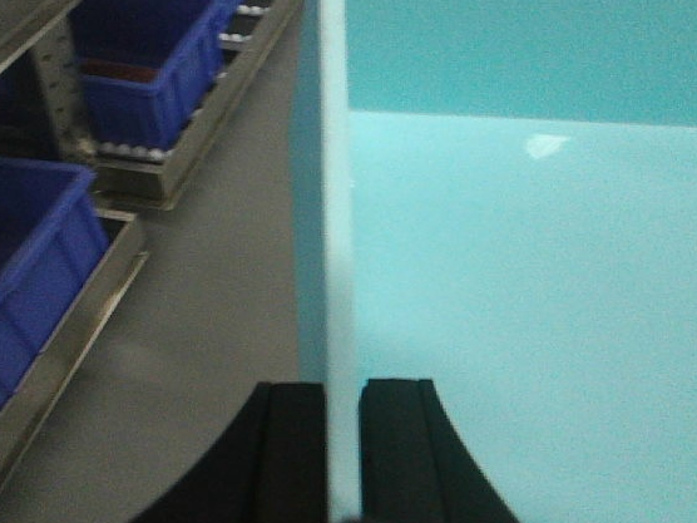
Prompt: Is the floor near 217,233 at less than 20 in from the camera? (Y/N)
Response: N

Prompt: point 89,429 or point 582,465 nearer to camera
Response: Point 582,465

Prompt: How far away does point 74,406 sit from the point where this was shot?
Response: Around 41.8 in

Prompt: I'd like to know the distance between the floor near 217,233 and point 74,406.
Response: Around 17.1 in

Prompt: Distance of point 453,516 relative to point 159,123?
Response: Around 52.0 in

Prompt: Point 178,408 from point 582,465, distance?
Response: Around 37.5 in

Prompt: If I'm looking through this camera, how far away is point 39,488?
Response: Around 38.9 in

